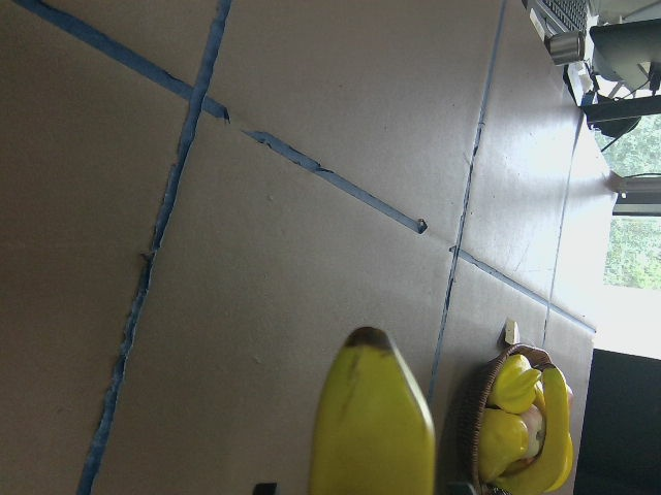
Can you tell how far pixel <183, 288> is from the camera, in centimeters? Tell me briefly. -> The estimated depth of pixel <183, 288> from the camera is 31.7 cm.
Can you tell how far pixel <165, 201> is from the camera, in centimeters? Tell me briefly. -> The estimated depth of pixel <165, 201> from the camera is 30.3 cm.
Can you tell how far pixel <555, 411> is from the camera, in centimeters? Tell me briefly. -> The estimated depth of pixel <555, 411> from the camera is 65.8 cm.
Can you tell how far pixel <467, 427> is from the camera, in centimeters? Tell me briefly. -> The estimated depth of pixel <467, 427> from the camera is 60.8 cm.
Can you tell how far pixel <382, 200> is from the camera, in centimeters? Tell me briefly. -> The estimated depth of pixel <382, 200> from the camera is 47.8 cm.
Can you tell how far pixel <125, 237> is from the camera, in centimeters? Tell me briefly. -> The estimated depth of pixel <125, 237> from the camera is 28.5 cm.
